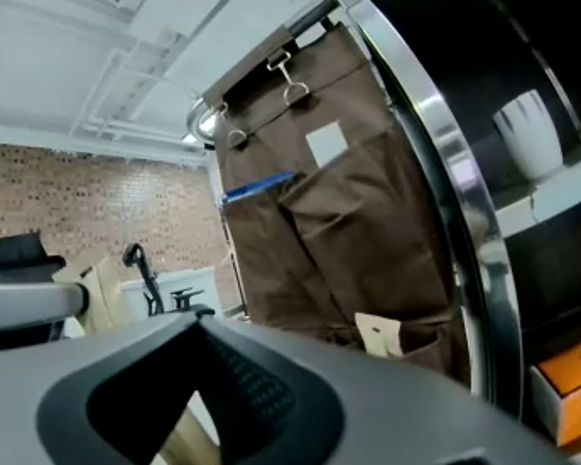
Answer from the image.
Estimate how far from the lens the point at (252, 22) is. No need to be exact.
Looks like 189 cm.
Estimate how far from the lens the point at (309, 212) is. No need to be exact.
Looks like 25 cm.
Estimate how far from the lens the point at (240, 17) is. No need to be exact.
Looks like 177 cm.
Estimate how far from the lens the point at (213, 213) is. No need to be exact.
Looks like 382 cm.
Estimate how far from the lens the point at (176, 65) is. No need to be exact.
Looks like 191 cm.
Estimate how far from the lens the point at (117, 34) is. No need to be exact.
Looks like 147 cm.
